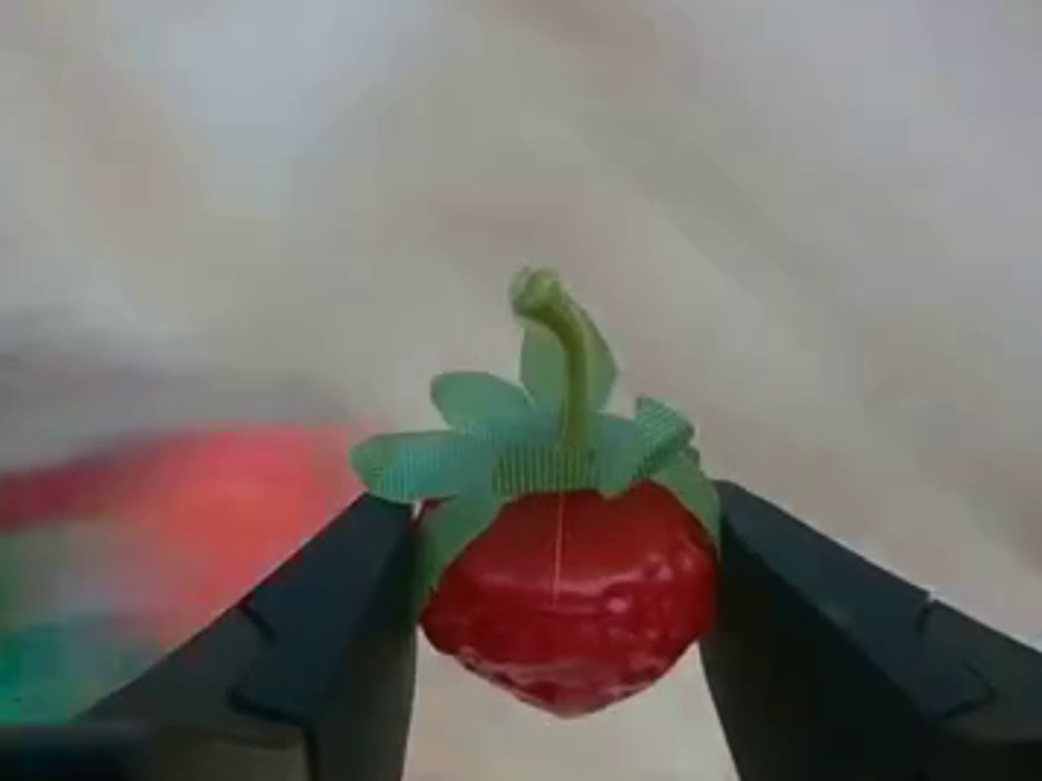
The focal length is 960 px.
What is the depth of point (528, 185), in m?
0.234
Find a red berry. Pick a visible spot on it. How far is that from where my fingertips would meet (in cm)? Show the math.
Where the fingertips would meet: at (577, 521), depth ≈ 10.9 cm
Red berry: at (569, 609), depth ≈ 8.6 cm
Forward = object depth − fingertip depth = 8.6 − 10.9 = -2.3 cm
Right of the fingertips ≈ -0.3 cm
Down from the fingertips ≈ 0.4 cm
Total distance = √(forward² + right² + down²) = √((-2.3)² + (-0.3)² + 0.4²) = 2.4 cm
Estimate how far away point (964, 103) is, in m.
0.192
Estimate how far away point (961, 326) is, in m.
0.192
